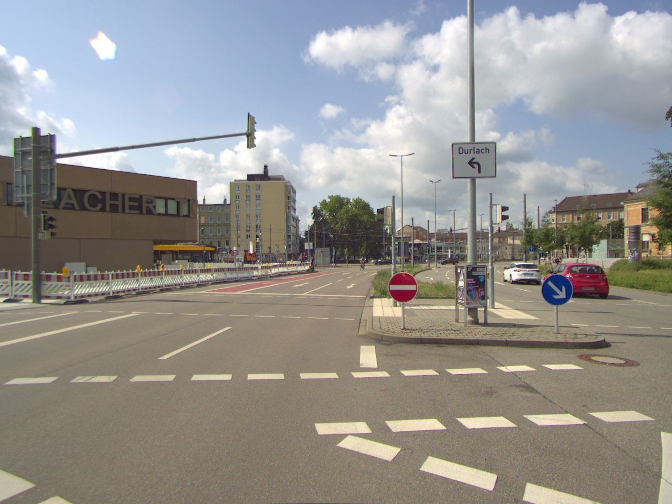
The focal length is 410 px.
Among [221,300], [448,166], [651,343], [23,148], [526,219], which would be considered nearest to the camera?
[651,343]

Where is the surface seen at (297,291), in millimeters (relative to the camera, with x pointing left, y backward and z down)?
(1704, -18146, 1657)

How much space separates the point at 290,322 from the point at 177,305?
4873mm

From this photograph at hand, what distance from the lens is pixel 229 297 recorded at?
1485 centimetres

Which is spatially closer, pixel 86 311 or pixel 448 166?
pixel 448 166

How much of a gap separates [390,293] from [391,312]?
9.34ft

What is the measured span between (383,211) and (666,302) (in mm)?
10970

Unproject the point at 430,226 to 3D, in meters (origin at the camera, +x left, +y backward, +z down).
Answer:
(-14.68, -65.19, -3.80)

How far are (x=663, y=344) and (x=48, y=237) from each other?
3026cm

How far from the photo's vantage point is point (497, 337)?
24.7 ft

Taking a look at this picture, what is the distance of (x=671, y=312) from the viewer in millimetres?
12308

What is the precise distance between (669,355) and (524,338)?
80.3 inches

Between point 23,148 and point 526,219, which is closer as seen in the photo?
point 23,148

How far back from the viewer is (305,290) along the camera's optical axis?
1881 cm

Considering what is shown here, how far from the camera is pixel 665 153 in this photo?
20.9 metres

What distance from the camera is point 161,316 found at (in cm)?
999

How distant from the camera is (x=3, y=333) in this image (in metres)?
7.40

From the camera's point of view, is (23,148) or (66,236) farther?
(66,236)

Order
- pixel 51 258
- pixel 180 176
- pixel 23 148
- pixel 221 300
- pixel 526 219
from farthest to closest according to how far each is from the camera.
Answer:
pixel 526 219
pixel 180 176
pixel 51 258
pixel 23 148
pixel 221 300

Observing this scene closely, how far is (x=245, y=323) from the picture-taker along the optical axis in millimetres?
9273

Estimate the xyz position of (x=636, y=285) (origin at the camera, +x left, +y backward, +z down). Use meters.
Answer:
(-16.11, -22.84, 1.73)

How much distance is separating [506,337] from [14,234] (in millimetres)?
28402

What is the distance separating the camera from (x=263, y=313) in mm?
10853
